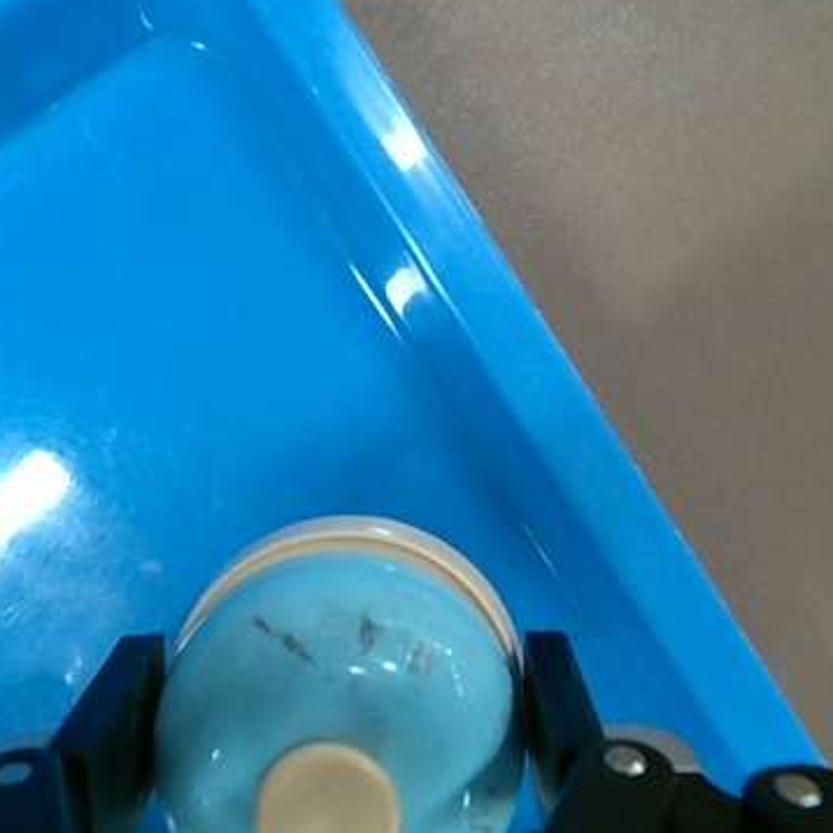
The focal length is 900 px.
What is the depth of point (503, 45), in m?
0.198
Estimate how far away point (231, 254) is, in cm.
19.7
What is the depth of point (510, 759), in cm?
13.1
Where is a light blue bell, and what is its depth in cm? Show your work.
Location: (340, 715)
Edge pixels: (159, 707), (522, 707)
Apparent span = 522 - 159 = 363 px
Physical span ≈ 5.4 cm
Depth = focal length · physical span / apparent span = 900 · 5.4 / 363 = 13.4 cm
